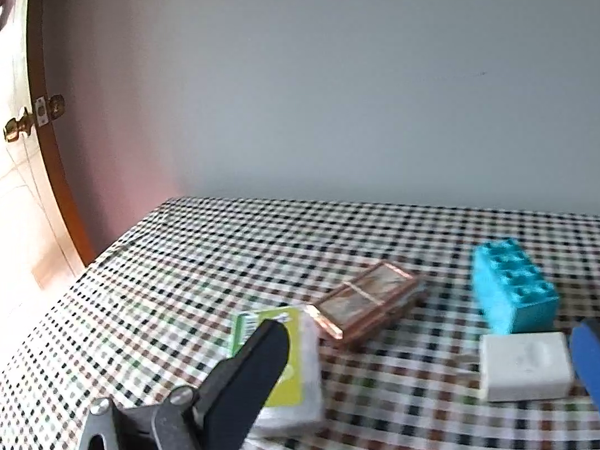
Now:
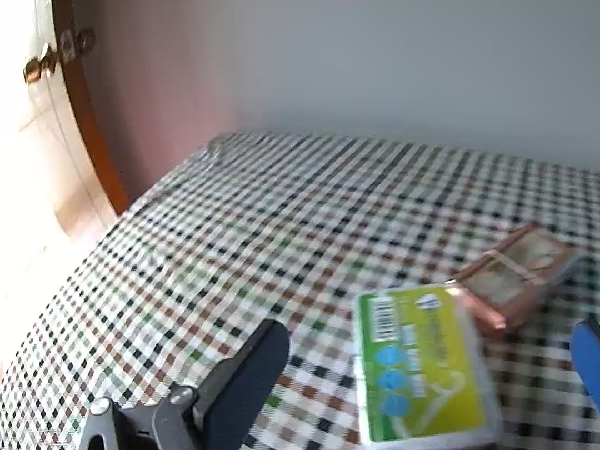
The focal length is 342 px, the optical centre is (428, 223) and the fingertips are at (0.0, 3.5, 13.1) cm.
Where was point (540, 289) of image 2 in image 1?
[379, 309]
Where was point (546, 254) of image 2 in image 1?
[392, 281]
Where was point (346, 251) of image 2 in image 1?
[247, 289]
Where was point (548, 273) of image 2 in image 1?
[389, 296]
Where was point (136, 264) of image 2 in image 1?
[99, 302]
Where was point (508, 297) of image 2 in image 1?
[349, 315]
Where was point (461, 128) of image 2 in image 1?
[365, 182]
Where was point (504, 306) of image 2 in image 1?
[344, 323]
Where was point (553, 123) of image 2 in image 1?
[433, 170]
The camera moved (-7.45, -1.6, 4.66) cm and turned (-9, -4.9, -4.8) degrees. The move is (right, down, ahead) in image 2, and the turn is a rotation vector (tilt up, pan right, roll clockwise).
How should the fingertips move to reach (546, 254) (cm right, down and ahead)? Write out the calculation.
Same point in image 1: (392, 281)
Lens distortion: small
Corrected for the turn = (392, 281) rotated by (9, 4.9, 4.8) degrees = (419, 225)
Parallax in x = 419 - 546 = -127 px
Pixels from centre = 419 - 428 = -9 px
Depth = (focal length * move right - pixels from centre * move ahead) / parallax = (342 * (-7.45) - (-9) * 4.66) / (-127) = (-2547.9 - (-41.94)) / (-127) = -2505.96 / (-127) = 19.7 cm
Right of the camera: about 7.2 cm
Down from the camera: about 1.9 cm
Offset = (right, down, depth) - fingertips = (7.2, 1.9, 19.7) - (0.0, 3.5, 13.1) = (7.2, -1.6, 6.6) cm
Is that point where the fingertips would close? no
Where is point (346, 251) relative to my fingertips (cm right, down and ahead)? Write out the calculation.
Same point in image 1: (247, 289)
Lens distortion: too large to triangulate
Depth by eye: about 21.4 cm
Right of the camera = (x - centre x) * depth / focal length = (346 - 428) * 21.4 / 342 = -5.1 cm
Down from the camera = (y - centre y) * depth / focal length = (251 - 223) * 21.4 / 342 = 1.8 cm
Offset = (right, down, depth) - fingertips = (-5.1, 1.8, 21.4) - (0.0, 3.5, 13.1) = (-5.1, -1.7, 8.3) cm
Is that point where the fingertips would close? no
